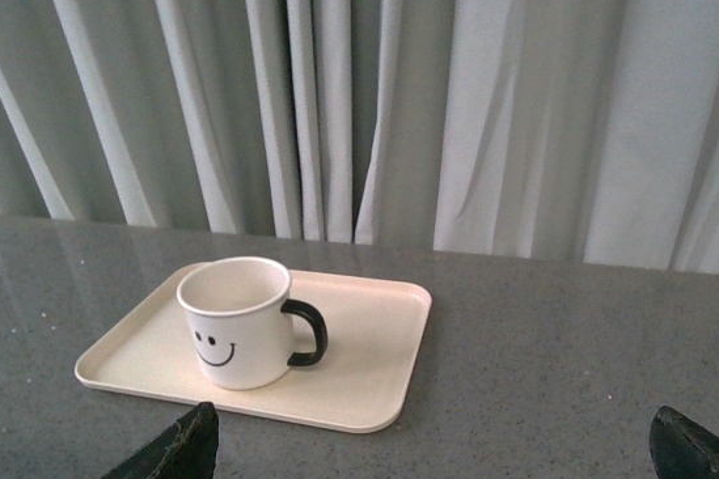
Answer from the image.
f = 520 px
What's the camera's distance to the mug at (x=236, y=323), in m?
~0.402 meters
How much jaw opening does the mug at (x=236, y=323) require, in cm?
~9.3 centimeters
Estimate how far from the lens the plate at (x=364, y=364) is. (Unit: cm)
~48.2 centimeters
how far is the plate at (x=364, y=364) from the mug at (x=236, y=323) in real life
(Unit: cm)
~13.1 centimeters
